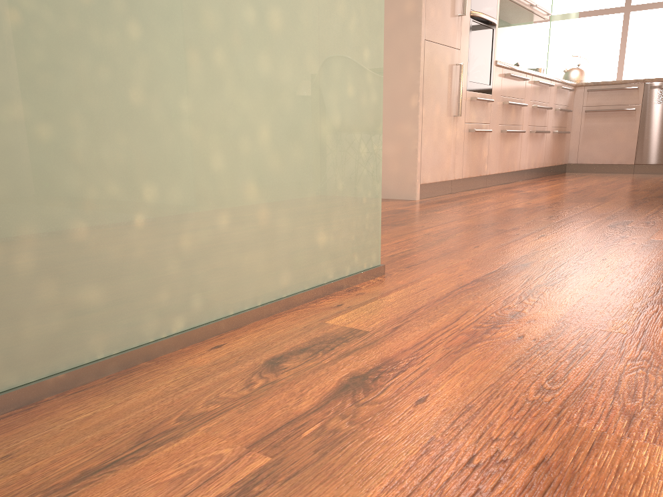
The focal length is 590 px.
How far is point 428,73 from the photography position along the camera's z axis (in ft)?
11.7

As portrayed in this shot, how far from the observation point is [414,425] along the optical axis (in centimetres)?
73

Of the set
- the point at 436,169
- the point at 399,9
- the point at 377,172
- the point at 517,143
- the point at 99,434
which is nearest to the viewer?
the point at 99,434

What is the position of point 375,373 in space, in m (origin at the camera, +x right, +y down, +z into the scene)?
(0.07, 0.19, 0.90)

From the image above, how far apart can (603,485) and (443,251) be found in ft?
4.48

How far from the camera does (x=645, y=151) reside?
5987 millimetres

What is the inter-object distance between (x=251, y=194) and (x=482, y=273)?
74 centimetres

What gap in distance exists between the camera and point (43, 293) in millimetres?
818

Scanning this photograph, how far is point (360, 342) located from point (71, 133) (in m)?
0.57

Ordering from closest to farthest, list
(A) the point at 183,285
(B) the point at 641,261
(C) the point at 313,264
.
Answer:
1. (A) the point at 183,285
2. (C) the point at 313,264
3. (B) the point at 641,261

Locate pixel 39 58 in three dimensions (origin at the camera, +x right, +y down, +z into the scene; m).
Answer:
(-0.38, -0.25, 0.80)

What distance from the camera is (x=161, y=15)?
0.95 metres

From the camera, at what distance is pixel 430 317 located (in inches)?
47.2

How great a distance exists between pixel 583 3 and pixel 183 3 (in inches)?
454

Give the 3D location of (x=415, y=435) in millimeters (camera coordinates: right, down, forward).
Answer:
(103, 230, 705)

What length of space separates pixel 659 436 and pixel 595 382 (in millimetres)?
166

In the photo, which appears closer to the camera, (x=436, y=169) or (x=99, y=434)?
(x=99, y=434)

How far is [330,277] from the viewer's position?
1.40 meters

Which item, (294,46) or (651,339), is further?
(294,46)

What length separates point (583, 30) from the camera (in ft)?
35.7

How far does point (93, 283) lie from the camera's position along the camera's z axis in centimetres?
88

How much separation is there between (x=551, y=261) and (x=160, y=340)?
47.9 inches

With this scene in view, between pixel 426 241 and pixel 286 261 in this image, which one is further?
pixel 426 241
